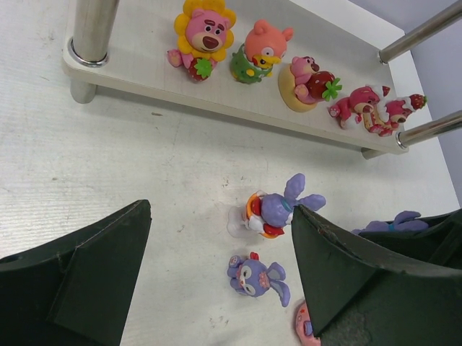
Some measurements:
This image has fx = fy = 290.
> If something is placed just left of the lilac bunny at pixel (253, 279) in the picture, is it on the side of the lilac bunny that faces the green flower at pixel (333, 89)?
no
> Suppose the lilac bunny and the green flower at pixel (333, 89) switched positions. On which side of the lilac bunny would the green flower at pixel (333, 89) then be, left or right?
left
